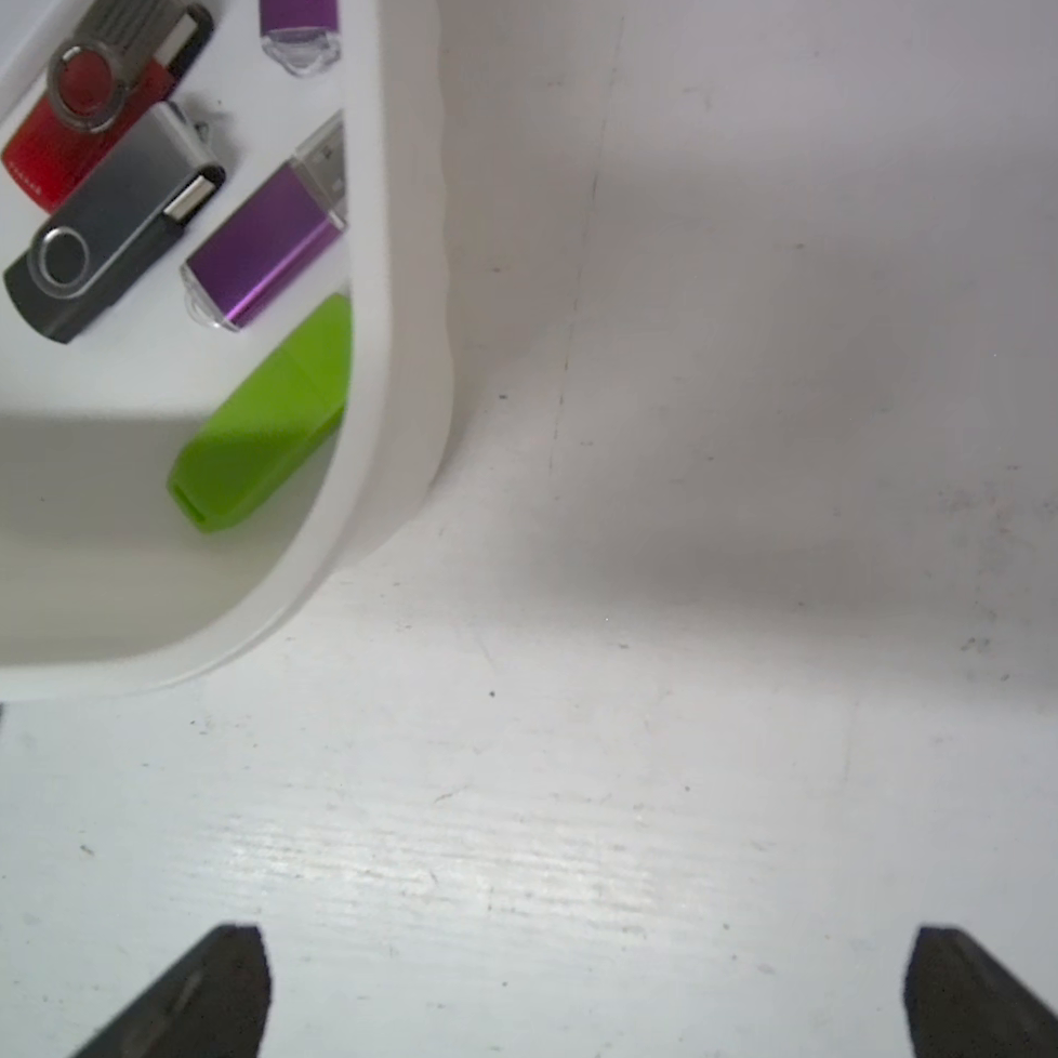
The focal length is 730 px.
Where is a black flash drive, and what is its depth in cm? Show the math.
Location: (143, 194)
Endpoints: (27, 323), (198, 135)
Size in the image = √((198 − 27)² + (323 − 135)²) = 254 px
Physical size ≈ 5.6 cm
Distance from the camera = focal length × physical size ÷ size in the image = 730 × 5.6 ÷ 254 = 16.1 cm
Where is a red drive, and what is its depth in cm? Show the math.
Location: (121, 63)
Endpoints: (57, 51), (141, 114)
Size in the image = √((141 − 57)² + (114 − 51)²) = 105 px
Physical size ≈ 2.3 cm
Distance from the camera = focal length × physical size ÷ size in the image = 730 × 2.3 ÷ 105 = 16.0 cm
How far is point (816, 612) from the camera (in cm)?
15.5
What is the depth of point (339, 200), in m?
0.158
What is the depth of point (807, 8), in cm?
14.6
